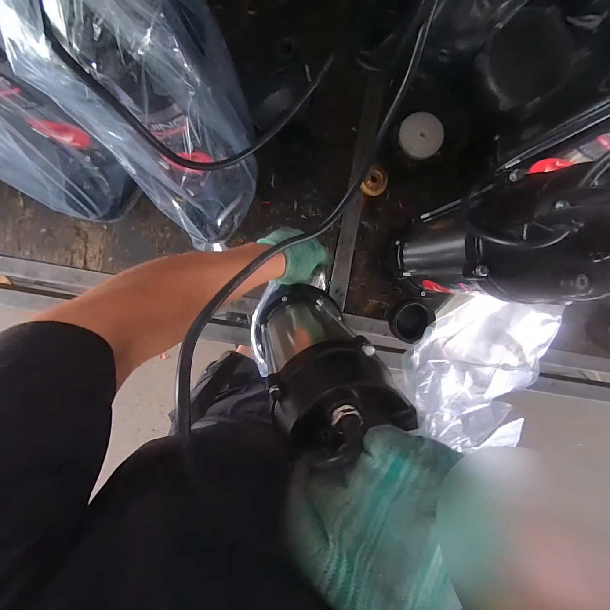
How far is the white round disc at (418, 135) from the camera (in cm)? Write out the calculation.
Endpoints: (421, 111), (421, 160)
Actual size ≈ 9.2 cm
Size in the image = 160 − 111 = 49 px
Focal length ≈ 270 px
Distance from the camera = focal length × actual size ÷ size in the image = 270 × 9.2 ÷ 49 = 50.7 cm
